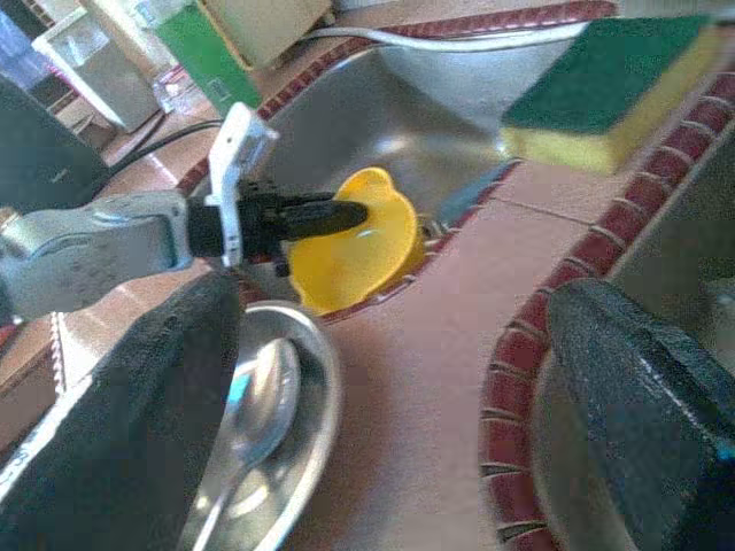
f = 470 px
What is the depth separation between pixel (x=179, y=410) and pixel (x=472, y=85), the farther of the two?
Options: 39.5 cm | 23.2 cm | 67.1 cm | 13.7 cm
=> 39.5 cm
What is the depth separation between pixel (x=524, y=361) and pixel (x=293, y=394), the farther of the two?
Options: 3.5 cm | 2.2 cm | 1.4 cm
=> 3.5 cm
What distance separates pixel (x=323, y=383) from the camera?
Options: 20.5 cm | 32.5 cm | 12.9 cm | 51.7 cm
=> 20.5 cm
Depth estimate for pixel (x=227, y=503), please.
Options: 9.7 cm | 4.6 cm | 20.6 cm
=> 20.6 cm
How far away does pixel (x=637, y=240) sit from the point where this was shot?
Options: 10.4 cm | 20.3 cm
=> 20.3 cm
